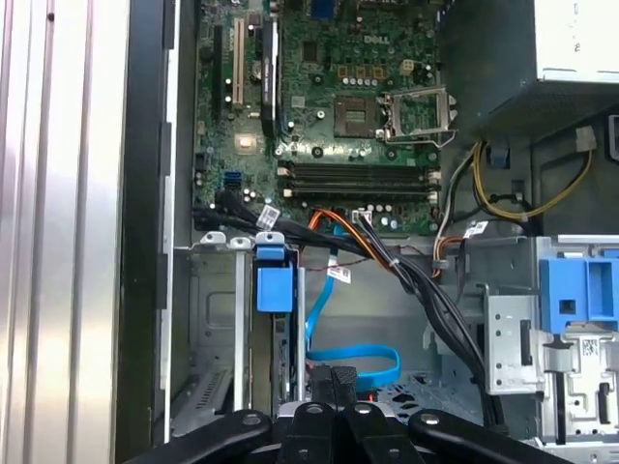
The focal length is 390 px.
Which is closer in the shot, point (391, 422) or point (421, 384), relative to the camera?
point (391, 422)

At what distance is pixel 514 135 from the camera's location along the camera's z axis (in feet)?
1.204

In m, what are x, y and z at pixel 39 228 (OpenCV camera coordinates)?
(-0.265, -0.009, 0.373)

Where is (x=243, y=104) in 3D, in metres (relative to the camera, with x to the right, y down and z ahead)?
(-0.064, -0.131, 0.378)

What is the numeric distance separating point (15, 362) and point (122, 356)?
0.801 feet

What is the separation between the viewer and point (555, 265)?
0.763ft

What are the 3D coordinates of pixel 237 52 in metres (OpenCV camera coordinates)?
(-0.068, -0.179, 0.368)

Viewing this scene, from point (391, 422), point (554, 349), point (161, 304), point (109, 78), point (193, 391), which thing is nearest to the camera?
point (391, 422)

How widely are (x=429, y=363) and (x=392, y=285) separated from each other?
89mm

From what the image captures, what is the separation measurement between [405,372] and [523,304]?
185 millimetres

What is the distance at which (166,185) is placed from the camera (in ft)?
0.720

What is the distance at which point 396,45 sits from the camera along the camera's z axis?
1.298 ft

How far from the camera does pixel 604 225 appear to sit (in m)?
0.300

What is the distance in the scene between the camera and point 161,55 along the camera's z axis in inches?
8.61

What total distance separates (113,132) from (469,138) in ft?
1.171

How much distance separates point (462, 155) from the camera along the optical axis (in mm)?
403

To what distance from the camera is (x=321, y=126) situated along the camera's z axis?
384 mm

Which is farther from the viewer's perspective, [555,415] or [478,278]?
[478,278]

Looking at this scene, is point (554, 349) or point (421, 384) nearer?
point (554, 349)

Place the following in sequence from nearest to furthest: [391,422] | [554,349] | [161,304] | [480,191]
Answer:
[391,422], [161,304], [554,349], [480,191]

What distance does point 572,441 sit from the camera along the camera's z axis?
23.8 cm

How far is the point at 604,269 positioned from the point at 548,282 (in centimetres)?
3.9

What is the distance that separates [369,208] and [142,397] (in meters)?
0.250
